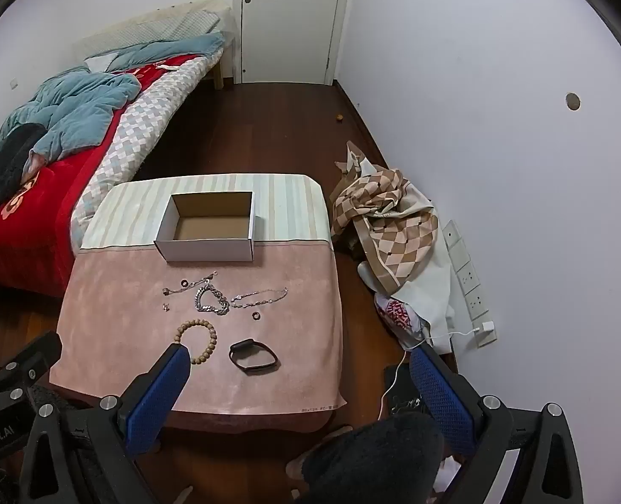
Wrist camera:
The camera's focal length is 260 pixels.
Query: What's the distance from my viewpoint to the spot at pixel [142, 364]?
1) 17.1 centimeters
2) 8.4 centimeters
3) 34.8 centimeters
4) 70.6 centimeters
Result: 3)
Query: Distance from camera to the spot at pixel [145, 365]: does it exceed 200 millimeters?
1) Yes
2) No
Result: 1)
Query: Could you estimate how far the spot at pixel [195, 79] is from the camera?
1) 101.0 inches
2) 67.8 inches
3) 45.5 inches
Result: 3)
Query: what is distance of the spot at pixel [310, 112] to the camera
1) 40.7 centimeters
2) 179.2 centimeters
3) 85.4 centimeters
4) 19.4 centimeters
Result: 2)
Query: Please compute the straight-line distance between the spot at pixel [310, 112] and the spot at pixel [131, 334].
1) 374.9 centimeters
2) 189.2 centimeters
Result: 2)
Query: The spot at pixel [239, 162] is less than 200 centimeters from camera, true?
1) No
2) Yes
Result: 2)
